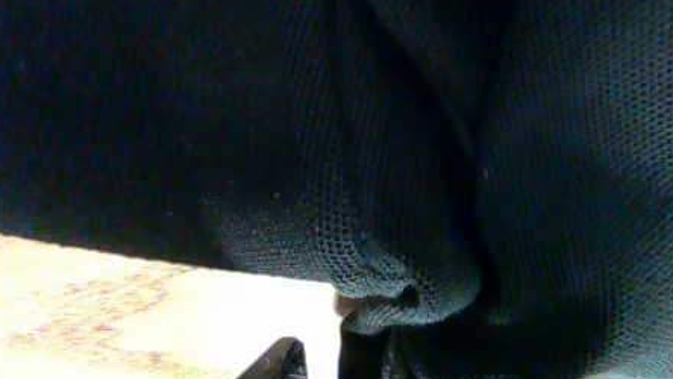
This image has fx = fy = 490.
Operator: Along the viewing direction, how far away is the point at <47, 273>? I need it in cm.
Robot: 10.3 centimeters
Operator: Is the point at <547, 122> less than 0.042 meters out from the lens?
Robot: no
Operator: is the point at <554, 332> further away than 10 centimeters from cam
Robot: no
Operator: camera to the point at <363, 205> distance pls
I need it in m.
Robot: 0.062 meters
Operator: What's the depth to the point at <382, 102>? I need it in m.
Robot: 0.062 meters
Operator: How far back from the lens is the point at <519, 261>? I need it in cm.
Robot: 6.9 centimeters
